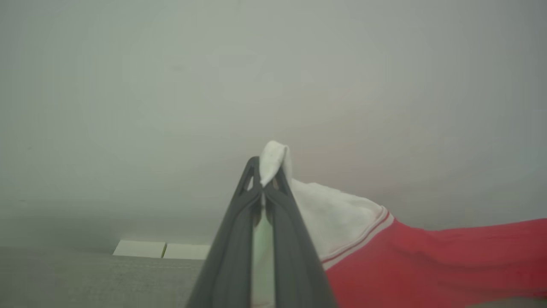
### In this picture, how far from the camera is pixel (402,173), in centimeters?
The depth is 32.8 centimeters.

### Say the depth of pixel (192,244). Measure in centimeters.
Depth: 42.3 centimeters.

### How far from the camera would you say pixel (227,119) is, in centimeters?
It's 27.7 centimeters away.

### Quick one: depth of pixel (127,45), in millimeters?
Its depth is about 229 millimeters.

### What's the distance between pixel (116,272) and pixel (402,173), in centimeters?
Somewhere around 39.5 centimeters.

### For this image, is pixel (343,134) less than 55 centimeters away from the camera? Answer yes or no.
Yes

